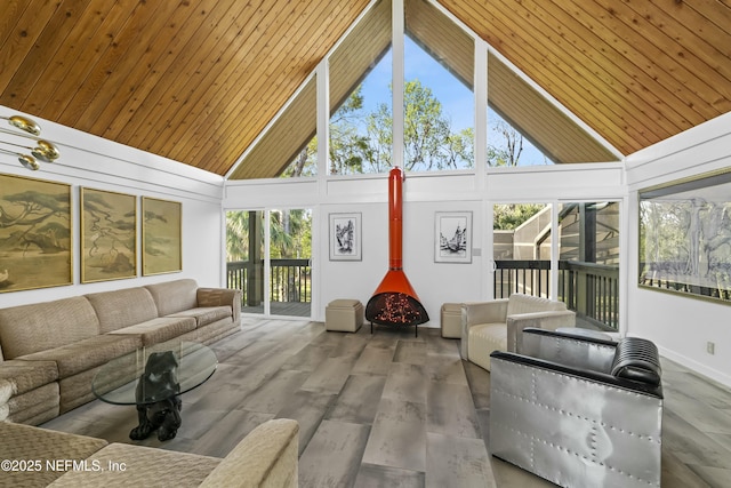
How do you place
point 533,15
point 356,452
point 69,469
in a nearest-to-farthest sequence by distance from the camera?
point 69,469
point 356,452
point 533,15

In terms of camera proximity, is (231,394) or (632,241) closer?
(231,394)

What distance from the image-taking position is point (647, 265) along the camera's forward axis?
4.11 m

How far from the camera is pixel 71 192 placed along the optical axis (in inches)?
137

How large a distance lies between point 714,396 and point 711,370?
0.49 metres

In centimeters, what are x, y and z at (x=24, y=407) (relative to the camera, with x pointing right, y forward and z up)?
(-232, 223, -111)

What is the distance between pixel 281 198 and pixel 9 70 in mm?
3346

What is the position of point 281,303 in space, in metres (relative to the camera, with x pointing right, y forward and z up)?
(-1.46, 5.71, -1.03)

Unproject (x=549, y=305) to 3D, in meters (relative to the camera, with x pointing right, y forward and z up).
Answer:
(1.90, 3.38, -0.64)

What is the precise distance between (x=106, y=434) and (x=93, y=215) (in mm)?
2561

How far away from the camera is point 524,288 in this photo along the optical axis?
4.86 metres

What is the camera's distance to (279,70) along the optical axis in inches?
194

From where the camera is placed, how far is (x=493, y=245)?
16.2ft

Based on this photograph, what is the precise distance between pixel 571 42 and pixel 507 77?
49.7 inches

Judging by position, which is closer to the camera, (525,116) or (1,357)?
(1,357)

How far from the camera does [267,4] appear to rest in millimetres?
3926

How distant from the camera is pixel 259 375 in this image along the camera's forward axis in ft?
10.6

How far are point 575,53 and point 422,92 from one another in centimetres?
213

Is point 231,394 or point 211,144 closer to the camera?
point 231,394

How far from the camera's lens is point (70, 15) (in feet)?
8.82

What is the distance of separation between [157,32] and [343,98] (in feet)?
9.38

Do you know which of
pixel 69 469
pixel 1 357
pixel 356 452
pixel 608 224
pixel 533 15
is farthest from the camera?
pixel 608 224

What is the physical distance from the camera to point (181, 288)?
4.65 meters
